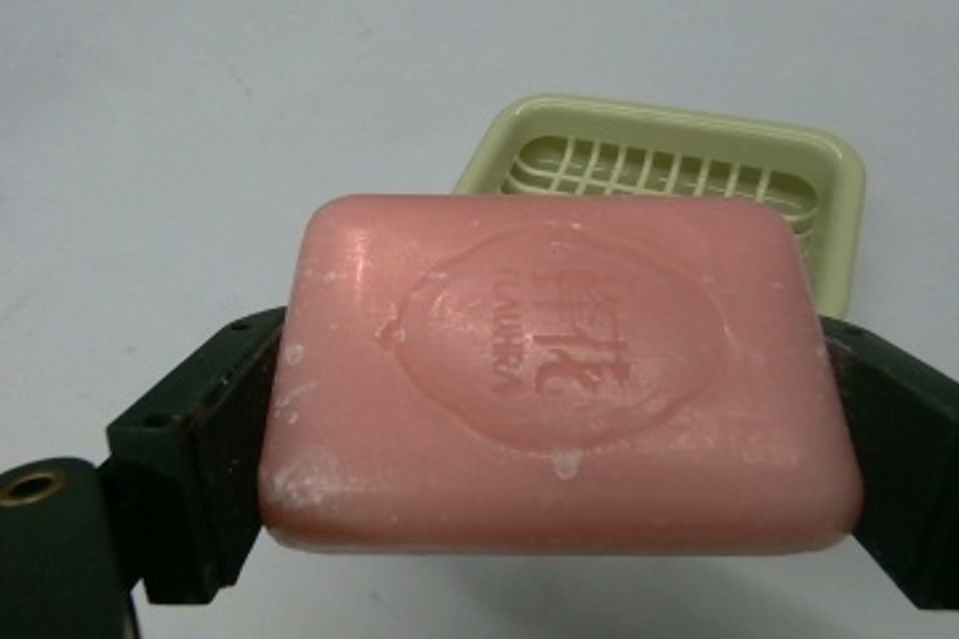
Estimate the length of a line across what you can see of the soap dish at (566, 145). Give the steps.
Real span ≈ 12.2 cm
Edges: (500, 115), (856, 233)
Span in pixels = √((856 − 500)² + (233 − 115)²) = 375 px
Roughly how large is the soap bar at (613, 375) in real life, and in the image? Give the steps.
Real span ≈ 7.2 cm
Edges: (278, 375), (829, 375)
Span in pixels = 829 − 278 = 551 px
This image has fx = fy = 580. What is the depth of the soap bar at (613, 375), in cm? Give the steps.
Depth = focal length × real span / span in pixels = 580 × 7.2 / 551 = 7.6 cm
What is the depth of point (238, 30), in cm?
33.7
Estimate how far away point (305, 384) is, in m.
0.074
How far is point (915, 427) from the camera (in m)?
0.068
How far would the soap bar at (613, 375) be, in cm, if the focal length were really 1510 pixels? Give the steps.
Depth = focal length × real span / span in pixels = 1510 × 7.2 / 551 = 19.7 cm
